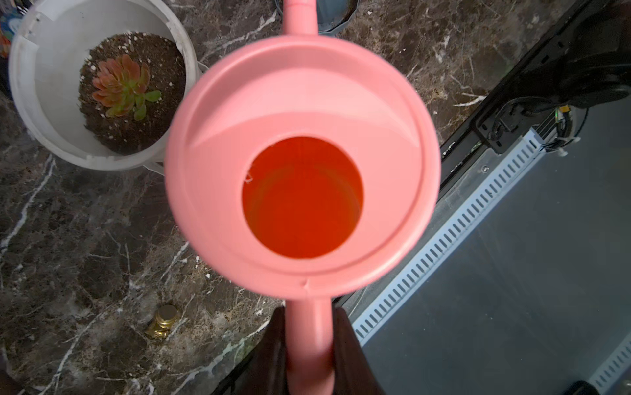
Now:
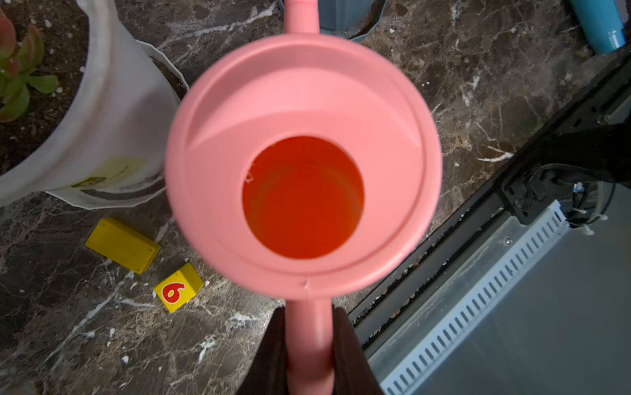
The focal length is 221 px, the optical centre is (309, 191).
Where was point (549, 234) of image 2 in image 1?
[525, 159]
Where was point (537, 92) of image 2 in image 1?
[505, 39]
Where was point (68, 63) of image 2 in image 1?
[162, 81]
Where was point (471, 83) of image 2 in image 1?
[443, 42]
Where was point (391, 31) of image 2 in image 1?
[369, 13]
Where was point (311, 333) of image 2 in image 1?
moved
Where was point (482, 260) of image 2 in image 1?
[464, 187]
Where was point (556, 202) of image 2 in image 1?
[530, 132]
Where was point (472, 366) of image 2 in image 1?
[462, 271]
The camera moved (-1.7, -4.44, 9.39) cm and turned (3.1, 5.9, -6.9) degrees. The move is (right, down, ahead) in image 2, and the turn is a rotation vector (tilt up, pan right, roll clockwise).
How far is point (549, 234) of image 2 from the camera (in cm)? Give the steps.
Same point in image 1: (525, 159)
Lens distortion: small
Without the rotation = (525, 159) rotated by (-3.1, -5.9, 6.9) degrees = (485, 196)
Shift in x = 485 − 549 = -64 px
Pixels from centre = 485 − 309 = 176 px
Depth = (focal length × move right − pixels from centre × move ahead) / shift = (221 × (-1.7) − 176 × 9.39) / (-64) = (-375.7 − 1652.64) / (-64) = -2028.34 / (-64) = 31.7 cm
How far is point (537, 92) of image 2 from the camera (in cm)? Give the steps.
Same point in image 1: (505, 39)
Lens distortion: small, but non-square pixels can throw off triangulation
Estimated depth ≈ 31.5 cm
